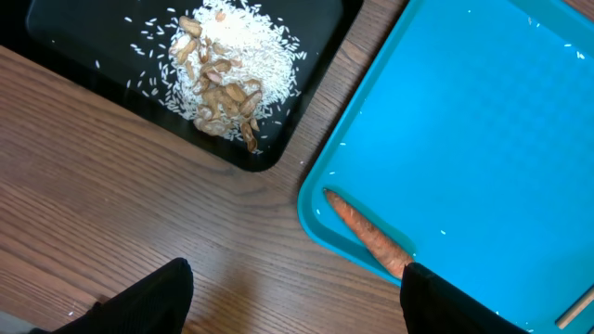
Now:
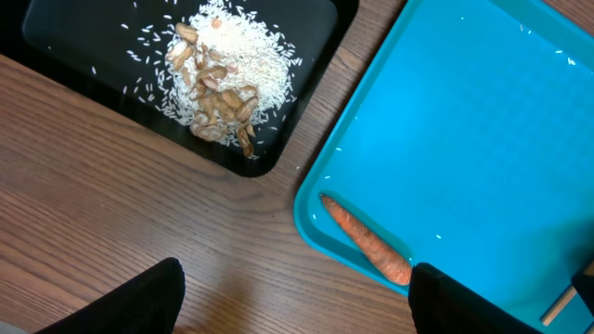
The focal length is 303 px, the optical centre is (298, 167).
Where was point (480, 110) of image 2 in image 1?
[486, 105]
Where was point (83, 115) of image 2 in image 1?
[86, 109]
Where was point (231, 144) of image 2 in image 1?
[235, 138]
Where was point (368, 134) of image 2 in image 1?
[372, 128]
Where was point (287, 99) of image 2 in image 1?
[291, 93]
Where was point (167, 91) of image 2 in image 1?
[171, 85]
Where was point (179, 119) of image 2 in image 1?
[183, 113]
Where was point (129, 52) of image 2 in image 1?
[133, 46]
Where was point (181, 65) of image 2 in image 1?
[185, 59]
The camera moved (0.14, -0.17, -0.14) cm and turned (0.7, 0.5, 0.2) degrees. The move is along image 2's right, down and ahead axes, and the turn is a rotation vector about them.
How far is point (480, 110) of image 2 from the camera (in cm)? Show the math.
Same point in image 1: (486, 105)
Lens distortion: small
With the camera's turn undone = (486, 105) rotated by (-0.7, -0.5, -0.2) degrees = (482, 109)
Shift in x = 482 - 480 = 2 px, too small to triangulate
Depth by eye ≈ 29.6 cm
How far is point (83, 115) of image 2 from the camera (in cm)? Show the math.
Same point in image 1: (86, 109)
Lens distortion: small
With the camera's turn undone = (86, 109) rotated by (-0.7, -0.5, -0.2) degrees = (82, 113)
Shift in y = 113 - 115 = -2 px, too small to triangulate
Depth by eye ≈ 28.6 cm
